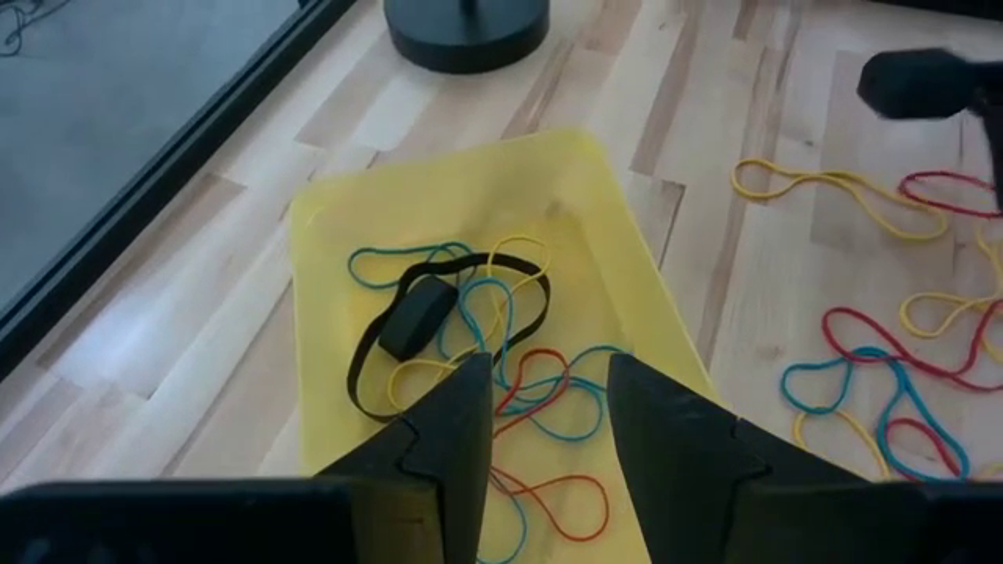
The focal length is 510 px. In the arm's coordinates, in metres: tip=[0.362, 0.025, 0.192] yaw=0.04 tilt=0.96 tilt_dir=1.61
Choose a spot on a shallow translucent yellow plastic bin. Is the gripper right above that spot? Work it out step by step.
Shallow translucent yellow plastic bin: pixel (530, 185)
Spot straight below the gripper: (527, 527)
Error right in the picture ≈ 0.005 m
Error up in the picture ≈ 0.207 m
Picture right, in the arm's axes = (cos(yaw), sin(yaw)) = (cos(0.04), sin(0.04)) = (0.999, 0.040)
Picture up, in the arm's axes = (-sin(yaw), cos(yaw)) = (-0.040, 0.999)
Move = error right × picture right + error up × picture up = 0.005 × (0.999, 0.040) + 0.207 × (-0.040, 0.999) = (-0.003, 0.207) m
New position = tip + move = (0.362, 0.025) + (-0.003, 0.207) = (0.359, 0.232) m
Length of the move = √((-0.003)² + 0.207²) = 0.207 m
Lined up (within 0.02 m)? 0.207 ≥ 0.02, so no
